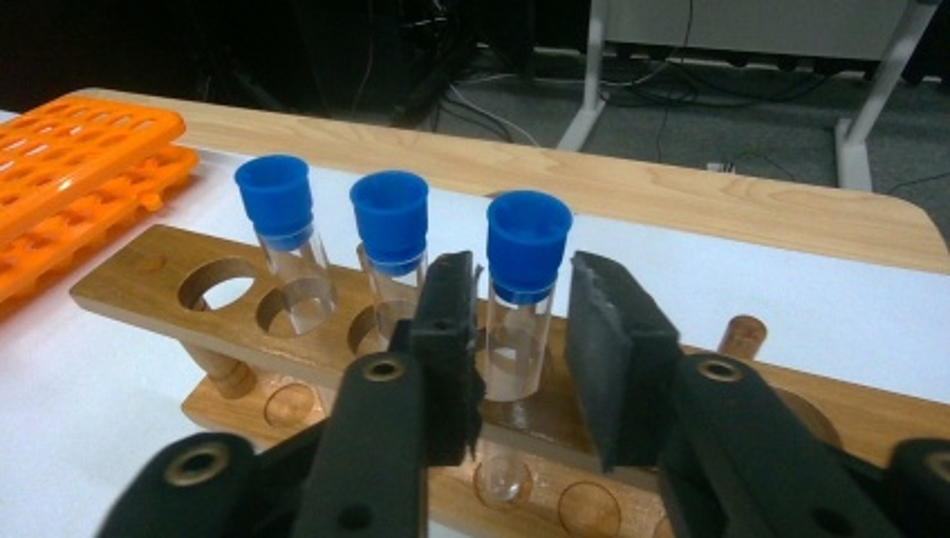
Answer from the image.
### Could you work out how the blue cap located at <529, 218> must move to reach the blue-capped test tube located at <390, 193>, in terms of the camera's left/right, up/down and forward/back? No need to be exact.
left 27 mm, up 8 mm, forward 24 mm

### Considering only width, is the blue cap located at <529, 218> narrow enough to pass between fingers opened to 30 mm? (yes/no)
yes

